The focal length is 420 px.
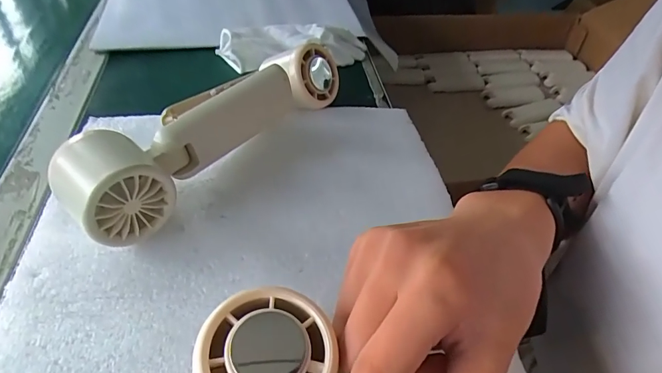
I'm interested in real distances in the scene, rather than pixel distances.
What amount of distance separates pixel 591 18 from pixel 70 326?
948 mm

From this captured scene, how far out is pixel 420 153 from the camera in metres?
0.341

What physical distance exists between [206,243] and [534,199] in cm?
19.6

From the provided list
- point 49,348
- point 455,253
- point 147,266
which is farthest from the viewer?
point 147,266

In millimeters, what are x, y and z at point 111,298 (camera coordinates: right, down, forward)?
(-121, 62, 230)

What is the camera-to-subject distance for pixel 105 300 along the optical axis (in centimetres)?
22.9

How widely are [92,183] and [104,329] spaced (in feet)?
0.271

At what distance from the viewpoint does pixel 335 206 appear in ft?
0.964

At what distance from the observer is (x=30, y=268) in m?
0.242

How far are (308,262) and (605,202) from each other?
174 millimetres

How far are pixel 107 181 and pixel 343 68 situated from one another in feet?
1.031

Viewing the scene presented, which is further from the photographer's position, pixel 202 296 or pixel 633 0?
pixel 633 0

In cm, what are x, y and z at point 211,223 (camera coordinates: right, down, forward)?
(-7.9, 2.4, 27.4)

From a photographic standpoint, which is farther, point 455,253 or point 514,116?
point 514,116

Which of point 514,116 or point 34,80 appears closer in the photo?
point 34,80

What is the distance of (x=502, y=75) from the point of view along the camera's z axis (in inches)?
30.60

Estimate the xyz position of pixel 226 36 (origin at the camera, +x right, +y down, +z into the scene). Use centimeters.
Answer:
(-11.6, -16.7, 46.3)

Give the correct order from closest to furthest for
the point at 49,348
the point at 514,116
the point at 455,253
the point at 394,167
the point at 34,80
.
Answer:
the point at 455,253 < the point at 49,348 < the point at 394,167 < the point at 34,80 < the point at 514,116

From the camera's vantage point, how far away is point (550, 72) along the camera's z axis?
2.585ft

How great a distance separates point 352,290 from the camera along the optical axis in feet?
0.605

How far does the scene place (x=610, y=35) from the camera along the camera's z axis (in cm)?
81.0

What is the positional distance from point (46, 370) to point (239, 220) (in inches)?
4.95

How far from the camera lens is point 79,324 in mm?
218
